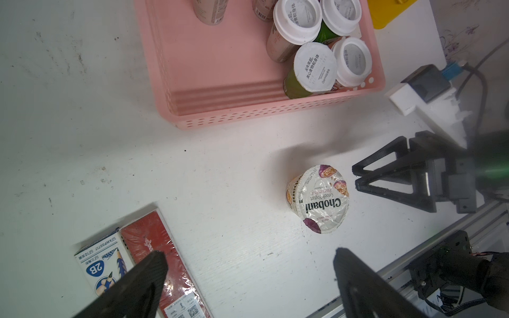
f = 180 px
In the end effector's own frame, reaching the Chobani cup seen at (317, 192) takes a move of 90 mm right, 64 mm down and 135 mm forward.
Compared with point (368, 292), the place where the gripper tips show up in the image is higher.
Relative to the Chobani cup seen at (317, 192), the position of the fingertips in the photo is lower.
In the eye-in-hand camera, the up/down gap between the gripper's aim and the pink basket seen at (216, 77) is 64 mm up.
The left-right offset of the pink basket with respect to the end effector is 57 mm left.
